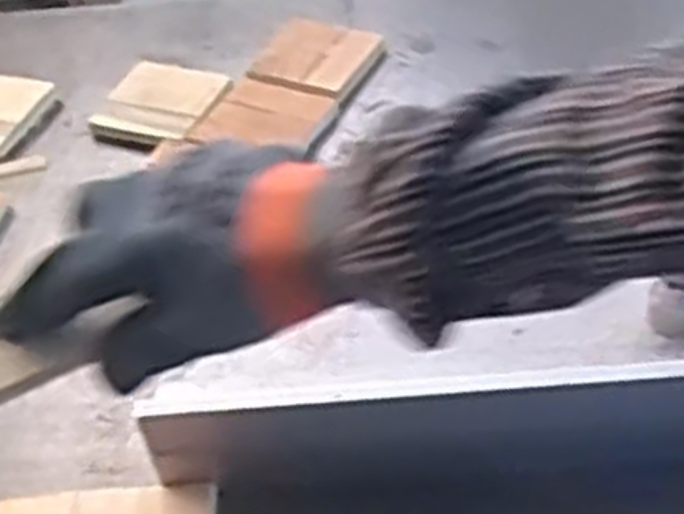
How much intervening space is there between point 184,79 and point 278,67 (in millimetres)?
79

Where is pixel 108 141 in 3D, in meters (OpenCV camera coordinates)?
(-0.188, -0.093, 0.938)

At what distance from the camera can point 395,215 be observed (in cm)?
41.1

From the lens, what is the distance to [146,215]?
45.6cm

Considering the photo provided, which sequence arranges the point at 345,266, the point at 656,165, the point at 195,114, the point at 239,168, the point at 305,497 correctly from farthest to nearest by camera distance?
the point at 195,114 → the point at 305,497 → the point at 239,168 → the point at 345,266 → the point at 656,165

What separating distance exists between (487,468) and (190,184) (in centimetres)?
29.5

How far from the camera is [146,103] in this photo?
37.26 inches

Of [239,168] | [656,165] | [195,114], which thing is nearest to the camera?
[656,165]

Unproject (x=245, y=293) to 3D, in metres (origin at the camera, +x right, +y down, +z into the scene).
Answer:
(-0.037, 0.014, 0.448)

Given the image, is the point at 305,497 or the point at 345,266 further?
the point at 305,497

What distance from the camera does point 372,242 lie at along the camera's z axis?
41.6 cm

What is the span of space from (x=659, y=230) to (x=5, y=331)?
28.1 cm

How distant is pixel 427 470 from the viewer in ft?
2.189

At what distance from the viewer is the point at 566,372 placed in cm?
62.5

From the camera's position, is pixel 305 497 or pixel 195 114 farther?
pixel 195 114

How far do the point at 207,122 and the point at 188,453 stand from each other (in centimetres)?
34.8

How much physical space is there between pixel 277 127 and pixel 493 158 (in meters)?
0.509

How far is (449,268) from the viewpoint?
0.419 meters

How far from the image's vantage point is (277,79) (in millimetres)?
948

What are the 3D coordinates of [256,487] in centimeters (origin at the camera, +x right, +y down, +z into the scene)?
(-5.0, 13.5, 67.1)

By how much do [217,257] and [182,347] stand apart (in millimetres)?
46

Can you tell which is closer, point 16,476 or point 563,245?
point 563,245

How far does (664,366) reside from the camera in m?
0.619
